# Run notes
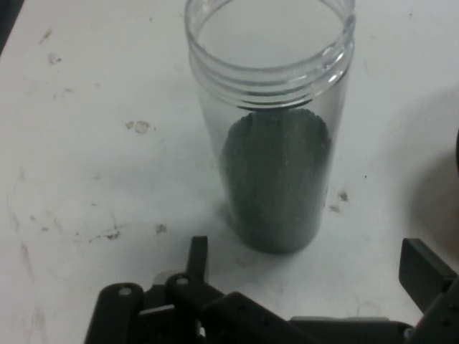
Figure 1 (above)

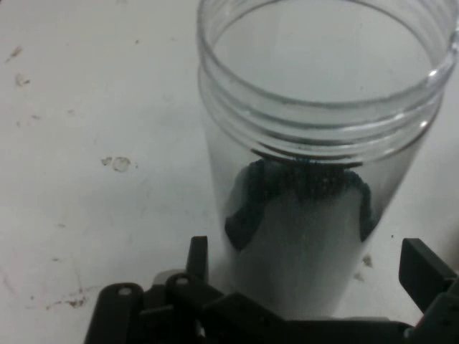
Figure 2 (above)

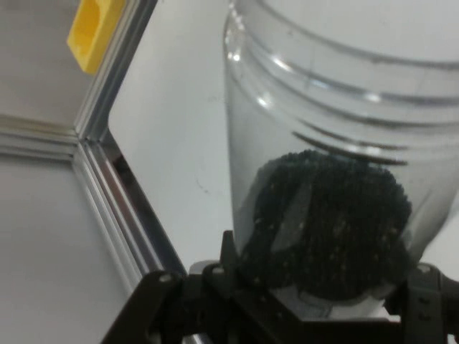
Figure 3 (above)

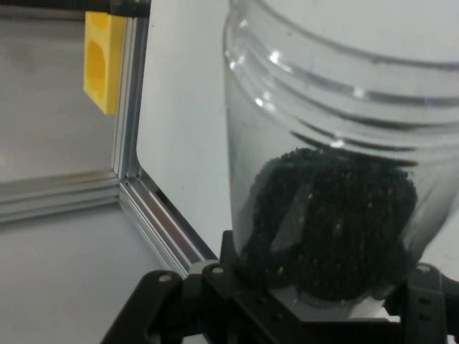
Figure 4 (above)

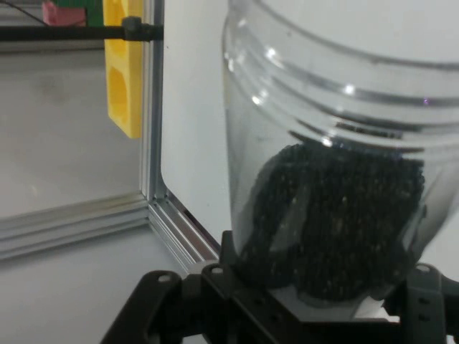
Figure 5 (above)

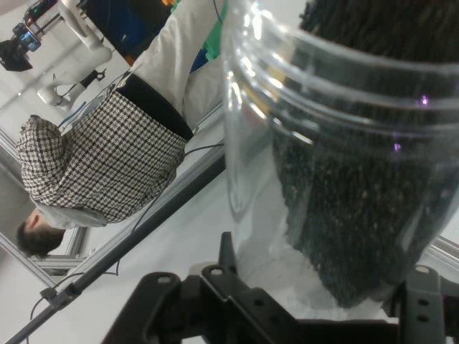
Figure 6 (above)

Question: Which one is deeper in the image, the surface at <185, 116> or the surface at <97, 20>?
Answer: The surface at <97, 20>

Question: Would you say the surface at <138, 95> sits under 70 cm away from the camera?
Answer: No

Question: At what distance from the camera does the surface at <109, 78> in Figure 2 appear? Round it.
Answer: ~35 cm

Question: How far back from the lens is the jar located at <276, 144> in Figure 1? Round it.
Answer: ~18 cm

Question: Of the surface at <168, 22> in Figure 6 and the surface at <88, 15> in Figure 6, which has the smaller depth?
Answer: The surface at <168, 22> in Figure 6

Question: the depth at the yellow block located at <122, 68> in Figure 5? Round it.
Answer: ~90 cm

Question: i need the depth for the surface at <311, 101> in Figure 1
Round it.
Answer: ~16 cm

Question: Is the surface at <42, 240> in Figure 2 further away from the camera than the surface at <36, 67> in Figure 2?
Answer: No

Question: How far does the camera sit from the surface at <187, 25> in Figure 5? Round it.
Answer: ~61 cm

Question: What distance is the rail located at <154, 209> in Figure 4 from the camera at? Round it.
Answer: ~89 cm

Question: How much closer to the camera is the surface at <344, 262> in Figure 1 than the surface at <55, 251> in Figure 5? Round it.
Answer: 59 cm

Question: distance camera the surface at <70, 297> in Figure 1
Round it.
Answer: ~30 cm

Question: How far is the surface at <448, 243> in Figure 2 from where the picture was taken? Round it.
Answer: ~26 cm

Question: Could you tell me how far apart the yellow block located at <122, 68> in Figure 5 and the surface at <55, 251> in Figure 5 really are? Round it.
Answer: ~40 cm

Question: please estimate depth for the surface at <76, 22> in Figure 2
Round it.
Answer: ~40 cm

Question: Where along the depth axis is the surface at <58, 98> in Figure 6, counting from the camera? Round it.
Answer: ~302 cm

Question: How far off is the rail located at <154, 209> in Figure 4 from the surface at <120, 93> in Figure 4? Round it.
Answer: ~25 cm

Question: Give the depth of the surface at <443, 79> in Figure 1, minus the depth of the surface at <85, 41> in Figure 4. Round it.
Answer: -60 cm

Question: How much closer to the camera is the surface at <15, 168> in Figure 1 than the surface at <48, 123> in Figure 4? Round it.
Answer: 87 cm

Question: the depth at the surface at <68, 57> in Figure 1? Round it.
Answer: ~42 cm

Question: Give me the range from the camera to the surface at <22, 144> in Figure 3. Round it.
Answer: ~88 cm

